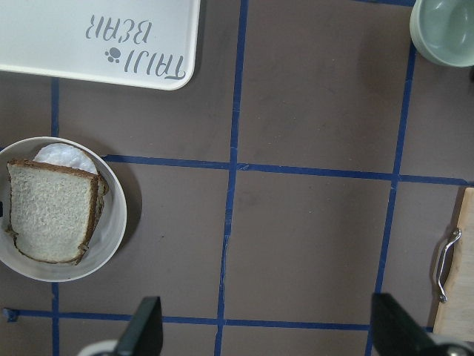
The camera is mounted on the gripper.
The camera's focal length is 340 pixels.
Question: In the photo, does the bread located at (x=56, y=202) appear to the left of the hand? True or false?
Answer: True

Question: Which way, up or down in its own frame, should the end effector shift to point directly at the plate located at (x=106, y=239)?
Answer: Down

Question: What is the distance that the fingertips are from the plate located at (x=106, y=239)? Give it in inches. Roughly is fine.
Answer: 16 inches

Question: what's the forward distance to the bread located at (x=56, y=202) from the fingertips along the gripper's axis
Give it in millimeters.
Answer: 293 millimeters

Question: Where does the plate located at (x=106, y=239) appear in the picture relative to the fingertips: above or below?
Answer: Above

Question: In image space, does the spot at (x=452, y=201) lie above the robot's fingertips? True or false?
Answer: True

